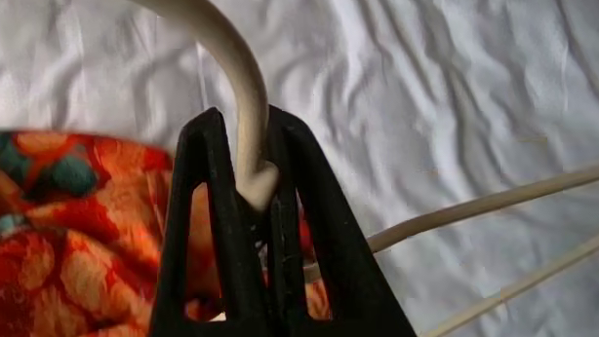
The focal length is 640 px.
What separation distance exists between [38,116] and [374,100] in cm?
29.9

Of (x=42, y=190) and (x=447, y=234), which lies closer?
(x=42, y=190)

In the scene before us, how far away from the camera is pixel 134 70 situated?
0.528 m

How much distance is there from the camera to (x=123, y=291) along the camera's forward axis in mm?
408

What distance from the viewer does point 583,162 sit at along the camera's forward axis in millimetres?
665

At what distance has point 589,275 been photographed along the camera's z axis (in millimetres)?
632

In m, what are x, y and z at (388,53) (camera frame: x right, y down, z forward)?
(0.079, -0.109, 0.618)

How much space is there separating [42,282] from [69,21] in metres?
0.242

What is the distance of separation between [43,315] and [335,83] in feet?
1.085

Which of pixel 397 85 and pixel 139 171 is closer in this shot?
pixel 139 171

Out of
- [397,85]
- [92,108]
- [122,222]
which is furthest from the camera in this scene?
[397,85]

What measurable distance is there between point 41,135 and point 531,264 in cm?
44.2

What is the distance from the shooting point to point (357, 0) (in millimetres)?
624

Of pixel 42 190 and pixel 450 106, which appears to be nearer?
pixel 42 190

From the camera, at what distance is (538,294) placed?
1.992ft

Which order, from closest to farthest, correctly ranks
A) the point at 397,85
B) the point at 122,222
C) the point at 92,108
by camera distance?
the point at 122,222, the point at 92,108, the point at 397,85

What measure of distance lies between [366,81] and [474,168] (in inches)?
5.03

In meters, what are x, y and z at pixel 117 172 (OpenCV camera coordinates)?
(-0.139, 0.003, 0.464)

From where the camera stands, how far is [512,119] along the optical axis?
0.648 meters

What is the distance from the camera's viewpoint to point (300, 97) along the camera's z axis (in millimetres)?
578

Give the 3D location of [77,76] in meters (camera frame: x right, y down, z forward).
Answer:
(-0.187, -0.078, 0.509)

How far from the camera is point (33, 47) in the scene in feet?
1.646
